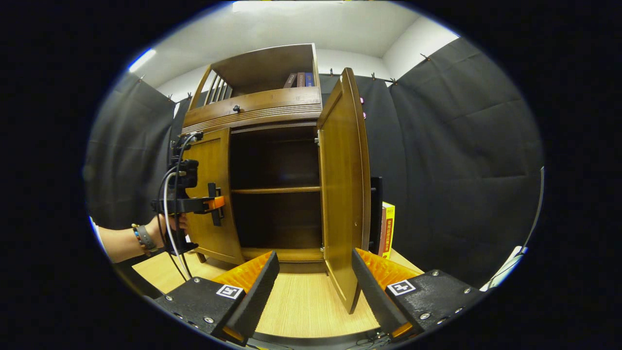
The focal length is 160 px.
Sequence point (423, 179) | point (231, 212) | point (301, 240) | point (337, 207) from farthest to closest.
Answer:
point (423, 179) > point (301, 240) > point (231, 212) > point (337, 207)

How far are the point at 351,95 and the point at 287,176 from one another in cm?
64.8

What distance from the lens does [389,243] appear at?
1.639 ft

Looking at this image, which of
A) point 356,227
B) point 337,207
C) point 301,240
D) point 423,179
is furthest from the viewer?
point 423,179

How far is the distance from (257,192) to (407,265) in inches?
24.26

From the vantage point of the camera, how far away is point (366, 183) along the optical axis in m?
0.165

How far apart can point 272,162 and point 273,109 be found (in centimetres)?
38.2

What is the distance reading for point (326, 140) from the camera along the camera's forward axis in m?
0.346

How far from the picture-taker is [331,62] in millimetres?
1024

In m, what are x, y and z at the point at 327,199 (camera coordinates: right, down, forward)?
(0.039, 0.060, 0.390)

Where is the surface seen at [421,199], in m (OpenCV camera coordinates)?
(0.698, 0.147, 0.811)

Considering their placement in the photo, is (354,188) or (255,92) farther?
(255,92)

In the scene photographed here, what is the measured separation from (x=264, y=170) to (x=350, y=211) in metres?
0.650

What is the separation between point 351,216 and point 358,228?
33 mm

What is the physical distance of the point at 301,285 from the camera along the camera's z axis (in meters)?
0.416

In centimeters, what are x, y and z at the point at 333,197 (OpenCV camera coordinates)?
(4.5, 4.3, 32.1)

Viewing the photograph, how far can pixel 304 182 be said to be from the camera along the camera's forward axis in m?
0.778

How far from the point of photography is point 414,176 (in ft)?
2.865

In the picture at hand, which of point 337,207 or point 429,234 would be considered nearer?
point 337,207

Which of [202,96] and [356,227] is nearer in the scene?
[356,227]

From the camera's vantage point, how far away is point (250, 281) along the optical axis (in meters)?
0.085

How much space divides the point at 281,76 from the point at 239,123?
587 millimetres

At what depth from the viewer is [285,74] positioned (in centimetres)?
71.9
